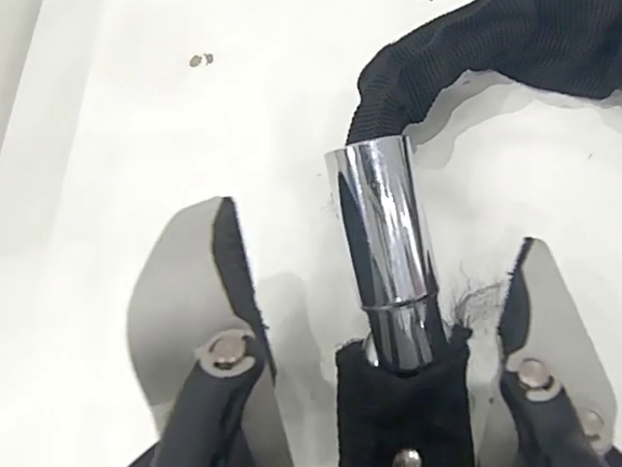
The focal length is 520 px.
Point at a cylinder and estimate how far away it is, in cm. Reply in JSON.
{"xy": [387, 239], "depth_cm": 10.9}
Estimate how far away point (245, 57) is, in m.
0.18
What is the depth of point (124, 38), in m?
0.20
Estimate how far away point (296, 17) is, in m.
0.18
